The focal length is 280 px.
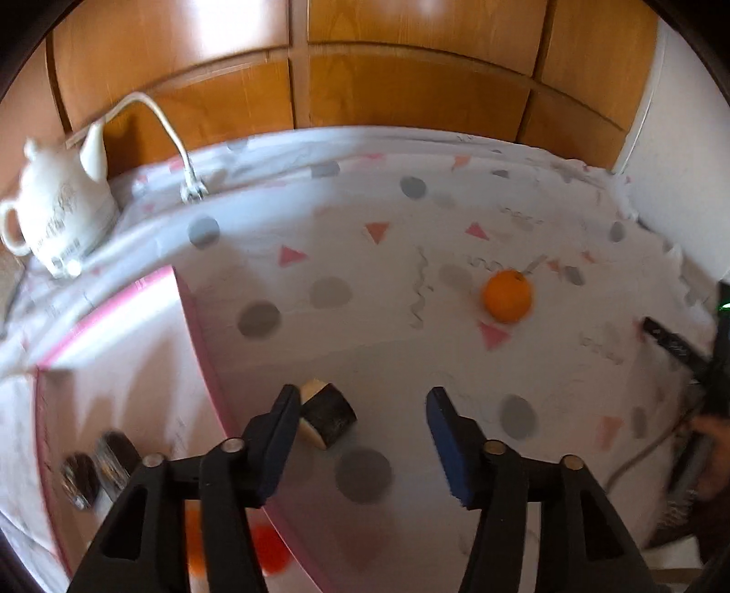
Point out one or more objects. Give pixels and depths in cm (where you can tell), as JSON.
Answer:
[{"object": "patterned white tabletop", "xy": [365, 283], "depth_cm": 20.2}, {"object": "pink-rimmed white box", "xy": [192, 319]}]

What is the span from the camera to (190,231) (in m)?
0.210

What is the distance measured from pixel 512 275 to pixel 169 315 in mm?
252

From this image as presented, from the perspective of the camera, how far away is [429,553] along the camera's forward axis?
101 millimetres

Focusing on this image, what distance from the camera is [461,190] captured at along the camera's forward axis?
0.286m

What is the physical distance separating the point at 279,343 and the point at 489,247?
0.668ft

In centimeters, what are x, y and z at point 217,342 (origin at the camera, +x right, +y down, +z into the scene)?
(-9.4, 1.6, 16.4)

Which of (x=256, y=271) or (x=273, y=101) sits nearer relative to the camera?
(x=256, y=271)

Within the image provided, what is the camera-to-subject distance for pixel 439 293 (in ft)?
0.661

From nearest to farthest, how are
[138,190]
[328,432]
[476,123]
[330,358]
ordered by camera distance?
[328,432] < [330,358] < [138,190] < [476,123]

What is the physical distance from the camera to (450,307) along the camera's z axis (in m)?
0.194

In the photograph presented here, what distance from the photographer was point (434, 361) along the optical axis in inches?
6.61

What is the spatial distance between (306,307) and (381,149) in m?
0.246

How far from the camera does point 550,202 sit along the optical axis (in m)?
0.288

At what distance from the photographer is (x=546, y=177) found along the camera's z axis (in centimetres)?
30.1

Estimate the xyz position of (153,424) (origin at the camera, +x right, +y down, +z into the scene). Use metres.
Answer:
(-0.129, 0.066, 0.128)

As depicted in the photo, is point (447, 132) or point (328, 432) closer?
point (328, 432)

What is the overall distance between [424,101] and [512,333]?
354mm
